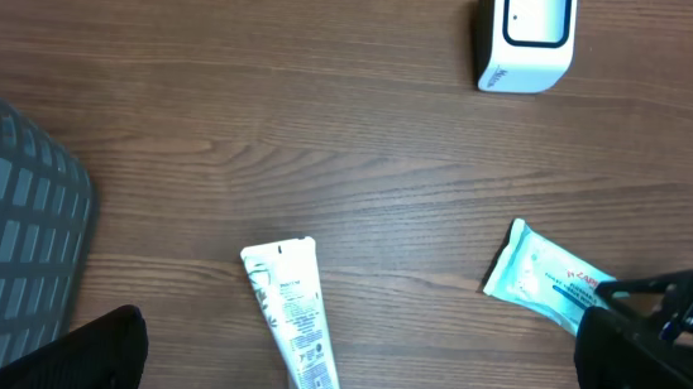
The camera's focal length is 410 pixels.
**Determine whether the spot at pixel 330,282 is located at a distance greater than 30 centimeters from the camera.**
yep

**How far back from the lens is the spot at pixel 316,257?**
41.9 centimeters, roughly.

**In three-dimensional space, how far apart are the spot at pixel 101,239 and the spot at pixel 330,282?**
~22.9 centimeters

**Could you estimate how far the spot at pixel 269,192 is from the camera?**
Somewhere near 42.8 centimeters.

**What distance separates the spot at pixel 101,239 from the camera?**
Depth: 40.6 centimeters.

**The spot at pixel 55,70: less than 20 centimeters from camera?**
nope

